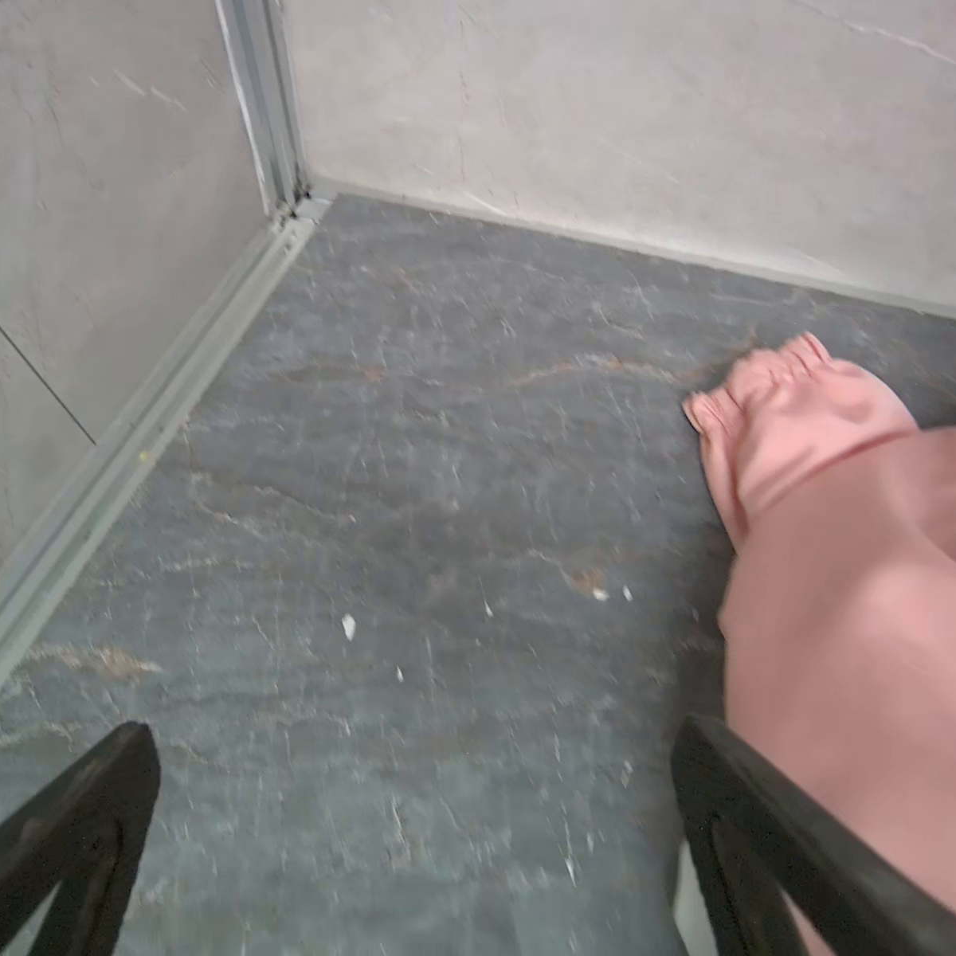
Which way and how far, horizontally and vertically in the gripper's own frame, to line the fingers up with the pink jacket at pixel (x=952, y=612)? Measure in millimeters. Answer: right: 174 mm and down: 32 mm
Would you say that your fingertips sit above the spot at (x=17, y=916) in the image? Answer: yes
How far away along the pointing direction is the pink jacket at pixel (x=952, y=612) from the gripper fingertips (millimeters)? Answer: ~69 mm
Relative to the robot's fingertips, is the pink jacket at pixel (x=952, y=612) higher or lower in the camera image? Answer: higher
